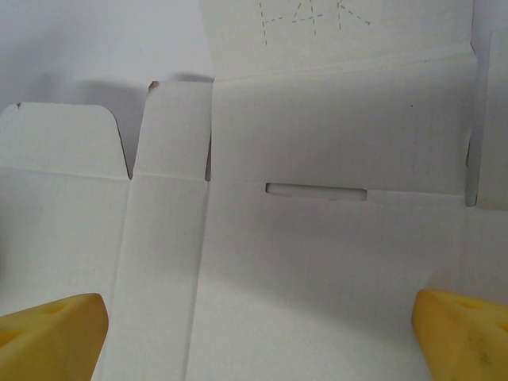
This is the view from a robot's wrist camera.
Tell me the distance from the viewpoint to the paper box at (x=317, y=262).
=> 11.1 centimetres
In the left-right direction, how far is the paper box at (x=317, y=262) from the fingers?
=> 2.1 centimetres to the right
